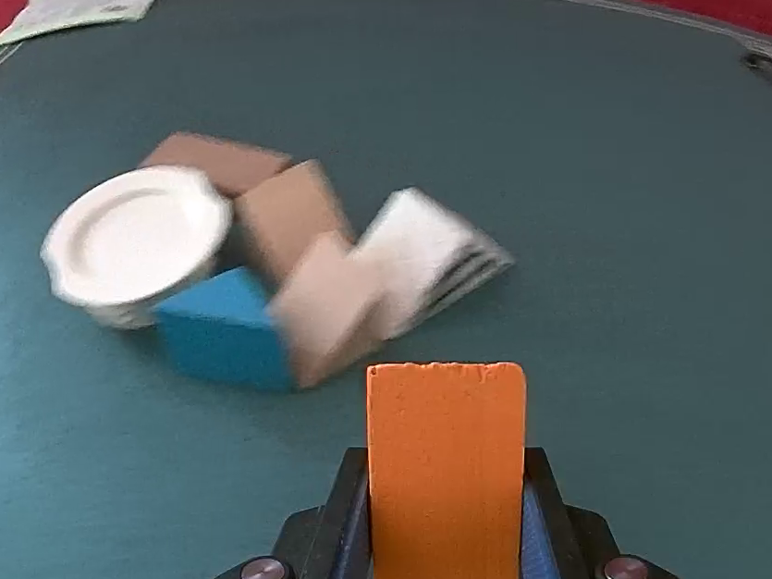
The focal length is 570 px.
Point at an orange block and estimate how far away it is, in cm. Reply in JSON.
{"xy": [445, 426], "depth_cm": 10.4}
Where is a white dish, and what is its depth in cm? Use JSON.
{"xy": [136, 239], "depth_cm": 16.8}
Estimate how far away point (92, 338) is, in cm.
16.4
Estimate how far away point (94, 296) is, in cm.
14.7
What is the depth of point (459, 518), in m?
0.105
